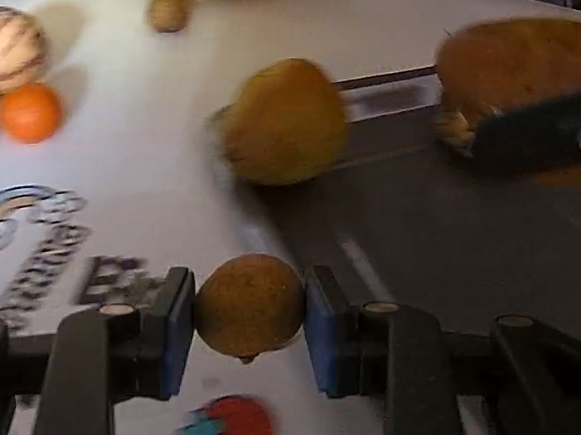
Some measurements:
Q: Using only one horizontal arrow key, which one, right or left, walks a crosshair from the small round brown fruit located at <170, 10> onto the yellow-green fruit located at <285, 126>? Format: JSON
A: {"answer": "right"}
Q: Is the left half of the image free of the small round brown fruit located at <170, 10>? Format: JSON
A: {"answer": "no"}
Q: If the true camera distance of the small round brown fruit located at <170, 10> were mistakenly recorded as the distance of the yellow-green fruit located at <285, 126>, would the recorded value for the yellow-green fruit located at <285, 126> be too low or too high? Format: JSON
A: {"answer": "too high"}
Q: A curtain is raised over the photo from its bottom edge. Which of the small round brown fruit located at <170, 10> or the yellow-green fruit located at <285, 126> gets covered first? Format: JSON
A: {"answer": "the yellow-green fruit"}
